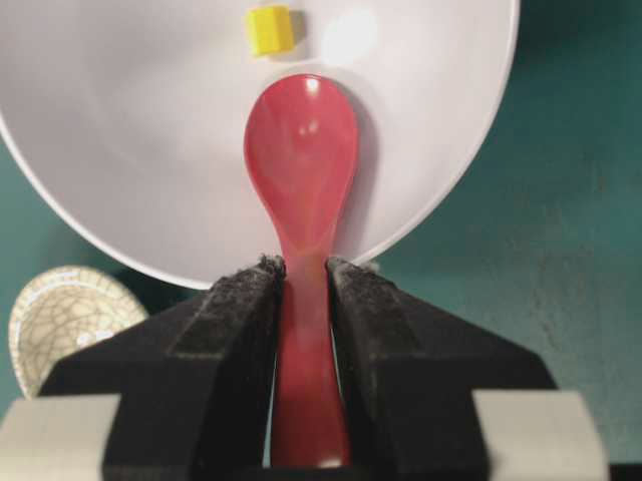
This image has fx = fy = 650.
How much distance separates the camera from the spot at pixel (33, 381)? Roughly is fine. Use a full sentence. Seen from the camera, the spot at pixel (33, 381) lies at a depth of 26 centimeters.
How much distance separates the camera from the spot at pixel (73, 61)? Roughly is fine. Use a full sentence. Seen from the camera, the spot at pixel (73, 61) lies at a depth of 22 centimeters.
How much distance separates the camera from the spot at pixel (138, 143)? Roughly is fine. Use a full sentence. Seen from the camera, the spot at pixel (138, 143) lies at a depth of 23 centimeters.
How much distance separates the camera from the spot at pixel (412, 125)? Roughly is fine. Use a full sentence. Seen from the camera, the spot at pixel (412, 125) lies at a depth of 20 centimeters.
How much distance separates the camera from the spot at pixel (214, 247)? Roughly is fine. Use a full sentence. Seen from the camera, the spot at pixel (214, 247) lies at a depth of 21 centimeters.
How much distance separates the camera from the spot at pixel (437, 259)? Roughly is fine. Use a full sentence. Seen from the camera, the spot at pixel (437, 259) lies at a depth of 25 centimeters.
